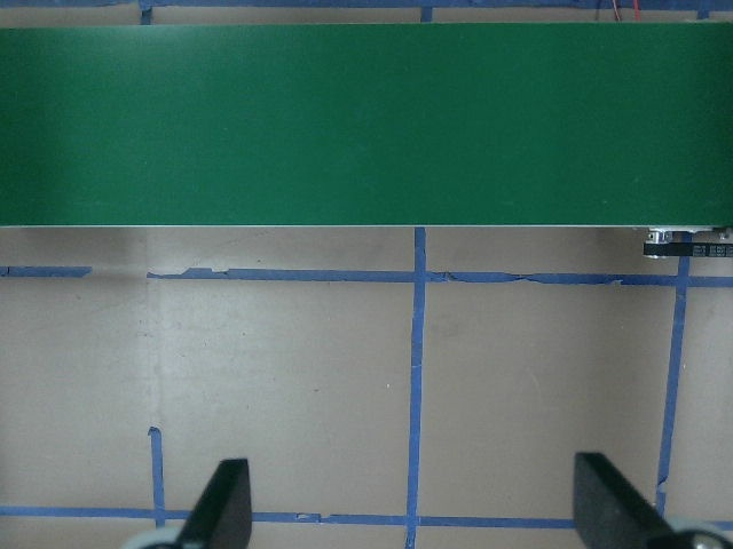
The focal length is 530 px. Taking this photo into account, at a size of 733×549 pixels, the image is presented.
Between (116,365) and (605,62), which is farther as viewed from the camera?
(116,365)

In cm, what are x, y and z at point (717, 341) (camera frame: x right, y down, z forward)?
(32.3, 6.2, 49.1)

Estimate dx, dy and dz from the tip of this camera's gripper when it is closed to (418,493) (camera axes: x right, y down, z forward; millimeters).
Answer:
(37, 156, 359)

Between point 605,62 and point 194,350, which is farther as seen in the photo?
point 194,350

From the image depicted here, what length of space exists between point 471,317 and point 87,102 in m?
0.36

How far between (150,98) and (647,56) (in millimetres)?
374

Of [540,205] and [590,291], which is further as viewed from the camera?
[590,291]

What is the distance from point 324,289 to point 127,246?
186 mm

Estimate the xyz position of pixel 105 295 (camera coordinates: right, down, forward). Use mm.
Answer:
(-246, 20, 498)

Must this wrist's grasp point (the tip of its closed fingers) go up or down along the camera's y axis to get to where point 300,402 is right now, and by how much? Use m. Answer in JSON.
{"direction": "down", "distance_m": 0.064}

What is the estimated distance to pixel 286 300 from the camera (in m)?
0.49

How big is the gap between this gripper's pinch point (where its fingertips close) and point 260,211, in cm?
28.9

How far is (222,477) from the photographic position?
5.24 inches

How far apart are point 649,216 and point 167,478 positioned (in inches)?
19.40

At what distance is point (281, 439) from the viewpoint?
514 millimetres

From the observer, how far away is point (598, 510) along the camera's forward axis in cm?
12.9

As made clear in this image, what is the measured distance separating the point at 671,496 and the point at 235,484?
530mm

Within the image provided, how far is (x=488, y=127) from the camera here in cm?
40.2

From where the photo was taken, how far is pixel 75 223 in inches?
16.36

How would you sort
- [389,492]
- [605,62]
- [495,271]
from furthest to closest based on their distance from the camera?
[389,492]
[495,271]
[605,62]

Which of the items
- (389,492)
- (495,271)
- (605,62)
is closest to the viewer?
(605,62)

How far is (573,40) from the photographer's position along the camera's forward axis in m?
0.39

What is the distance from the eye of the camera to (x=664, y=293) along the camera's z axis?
486 mm

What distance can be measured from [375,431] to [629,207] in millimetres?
298

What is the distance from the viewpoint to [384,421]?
509 mm

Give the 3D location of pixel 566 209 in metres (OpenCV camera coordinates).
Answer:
(0.150, -0.049, 0.405)

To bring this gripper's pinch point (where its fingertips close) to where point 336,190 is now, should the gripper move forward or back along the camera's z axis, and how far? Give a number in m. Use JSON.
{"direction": "forward", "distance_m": 0.249}
